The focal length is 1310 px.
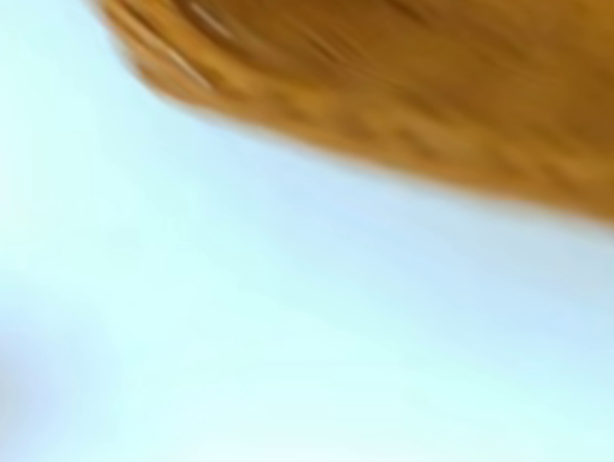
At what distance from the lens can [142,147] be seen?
1.052 ft

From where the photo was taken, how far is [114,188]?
32.1cm

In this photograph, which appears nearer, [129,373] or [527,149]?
[527,149]

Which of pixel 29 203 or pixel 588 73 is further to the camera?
pixel 29 203

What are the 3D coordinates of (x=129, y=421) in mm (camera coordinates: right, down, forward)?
(-42, 45, 317)

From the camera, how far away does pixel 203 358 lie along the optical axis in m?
0.316

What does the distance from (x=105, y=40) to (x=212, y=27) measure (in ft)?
0.271

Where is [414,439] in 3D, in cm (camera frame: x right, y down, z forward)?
(2.5, 4.9, 31.0)

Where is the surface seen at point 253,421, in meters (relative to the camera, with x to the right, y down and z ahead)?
(-0.012, 0.045, 0.314)

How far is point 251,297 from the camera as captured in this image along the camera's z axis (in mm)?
316

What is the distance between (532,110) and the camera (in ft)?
0.849

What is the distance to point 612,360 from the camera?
1.002 ft

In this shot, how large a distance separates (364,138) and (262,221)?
79 mm

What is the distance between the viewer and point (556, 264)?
0.308 metres

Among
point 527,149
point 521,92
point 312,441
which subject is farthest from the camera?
point 312,441

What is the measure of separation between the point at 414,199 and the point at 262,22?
71 millimetres

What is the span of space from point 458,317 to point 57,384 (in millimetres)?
97

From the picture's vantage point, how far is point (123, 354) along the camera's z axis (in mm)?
318

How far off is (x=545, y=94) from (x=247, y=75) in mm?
68

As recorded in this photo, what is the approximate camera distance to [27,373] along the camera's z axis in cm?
32.1

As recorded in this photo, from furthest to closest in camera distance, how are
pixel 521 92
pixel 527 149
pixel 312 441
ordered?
pixel 312 441 → pixel 521 92 → pixel 527 149

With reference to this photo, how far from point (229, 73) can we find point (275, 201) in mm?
78

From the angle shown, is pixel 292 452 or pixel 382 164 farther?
pixel 292 452
